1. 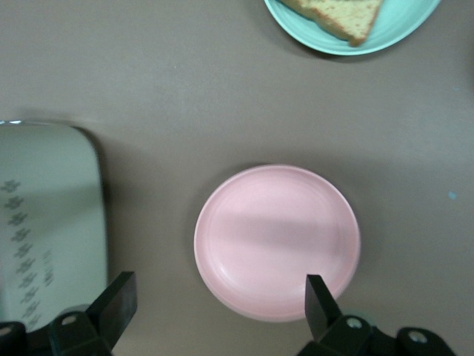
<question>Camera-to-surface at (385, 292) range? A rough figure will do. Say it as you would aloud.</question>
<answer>thirty-seven centimetres</answer>
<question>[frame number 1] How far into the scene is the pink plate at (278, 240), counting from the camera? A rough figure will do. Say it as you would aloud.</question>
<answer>thirty-seven centimetres</answer>
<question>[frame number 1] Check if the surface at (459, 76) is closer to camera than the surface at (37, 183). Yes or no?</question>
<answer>no</answer>
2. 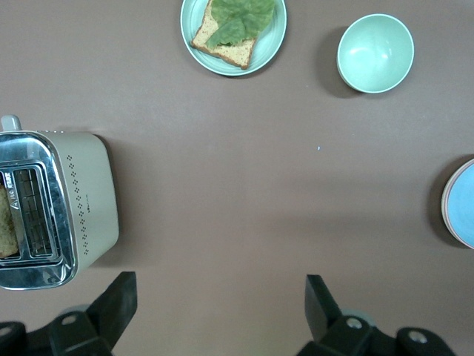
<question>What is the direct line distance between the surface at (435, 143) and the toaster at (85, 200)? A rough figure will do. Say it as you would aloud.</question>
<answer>sixty-seven centimetres</answer>
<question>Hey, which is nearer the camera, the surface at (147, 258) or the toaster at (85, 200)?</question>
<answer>the toaster at (85, 200)</answer>
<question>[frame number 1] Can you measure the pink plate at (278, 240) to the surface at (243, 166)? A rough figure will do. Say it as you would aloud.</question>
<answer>eleven centimetres</answer>
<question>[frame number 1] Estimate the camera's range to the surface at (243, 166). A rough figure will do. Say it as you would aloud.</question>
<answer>thirty-five centimetres</answer>
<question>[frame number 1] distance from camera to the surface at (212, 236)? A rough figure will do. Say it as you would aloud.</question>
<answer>thirty-seven centimetres</answer>
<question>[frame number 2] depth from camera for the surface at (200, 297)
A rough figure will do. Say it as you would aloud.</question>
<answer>sixty-four centimetres</answer>
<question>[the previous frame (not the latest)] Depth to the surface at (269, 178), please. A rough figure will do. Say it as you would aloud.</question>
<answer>thirty-five centimetres</answer>
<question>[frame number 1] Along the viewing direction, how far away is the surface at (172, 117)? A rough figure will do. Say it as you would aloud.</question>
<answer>thirty-four centimetres</answer>
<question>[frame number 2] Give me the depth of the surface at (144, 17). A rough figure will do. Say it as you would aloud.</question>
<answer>fifty-six centimetres</answer>
